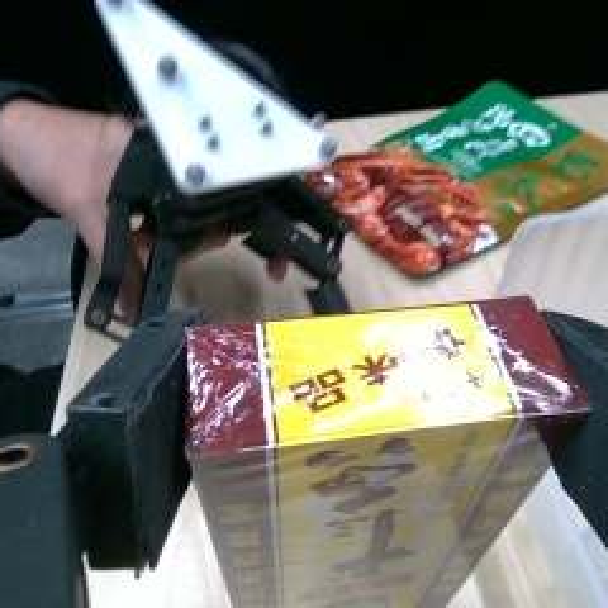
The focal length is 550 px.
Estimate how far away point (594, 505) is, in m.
0.081
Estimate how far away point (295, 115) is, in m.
0.198
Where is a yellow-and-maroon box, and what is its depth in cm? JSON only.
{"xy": [378, 421], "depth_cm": 7.6}
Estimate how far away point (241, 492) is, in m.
0.082
